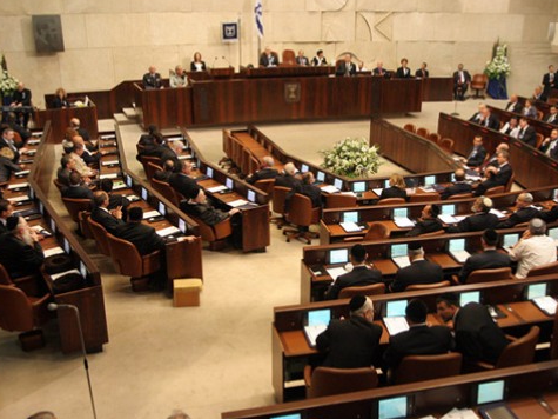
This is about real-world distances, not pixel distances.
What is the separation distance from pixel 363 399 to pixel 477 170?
854 centimetres

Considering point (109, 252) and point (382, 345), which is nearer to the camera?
point (382, 345)

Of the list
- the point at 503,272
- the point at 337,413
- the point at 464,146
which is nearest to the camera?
the point at 337,413

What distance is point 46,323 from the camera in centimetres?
669

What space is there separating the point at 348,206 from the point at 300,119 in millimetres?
8352

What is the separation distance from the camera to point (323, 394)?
14.8 ft

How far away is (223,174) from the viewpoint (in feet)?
32.3

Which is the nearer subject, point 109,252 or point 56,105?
point 109,252

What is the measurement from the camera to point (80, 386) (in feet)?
18.4

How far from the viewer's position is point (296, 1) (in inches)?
736

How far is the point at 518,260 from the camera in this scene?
21.9ft

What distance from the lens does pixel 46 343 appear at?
6.36 m

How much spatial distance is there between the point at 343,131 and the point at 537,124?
15.7ft

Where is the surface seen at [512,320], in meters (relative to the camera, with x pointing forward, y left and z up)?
(5.56, -2.15, -1.02)

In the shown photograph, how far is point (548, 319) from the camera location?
18.3 feet

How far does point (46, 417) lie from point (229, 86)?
527 inches

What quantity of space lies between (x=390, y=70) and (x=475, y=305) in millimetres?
16502

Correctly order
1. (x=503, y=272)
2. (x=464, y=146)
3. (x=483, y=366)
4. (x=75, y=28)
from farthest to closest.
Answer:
1. (x=75, y=28)
2. (x=464, y=146)
3. (x=503, y=272)
4. (x=483, y=366)

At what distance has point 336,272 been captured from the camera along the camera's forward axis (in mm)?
6508

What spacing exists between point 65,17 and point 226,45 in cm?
484

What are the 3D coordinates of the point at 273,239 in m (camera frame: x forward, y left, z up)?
(9.43, 0.10, -0.48)

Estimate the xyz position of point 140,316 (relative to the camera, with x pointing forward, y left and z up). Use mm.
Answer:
(6968, 1657, -1271)

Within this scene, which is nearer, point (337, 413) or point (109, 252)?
point (337, 413)
